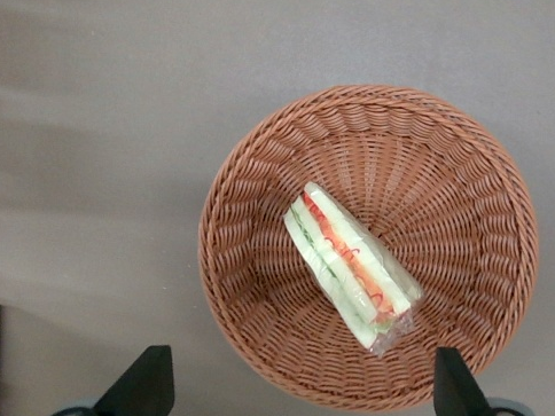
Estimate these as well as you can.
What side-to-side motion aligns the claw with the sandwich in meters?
right: 0.019 m
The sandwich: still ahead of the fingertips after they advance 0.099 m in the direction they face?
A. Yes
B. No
A.
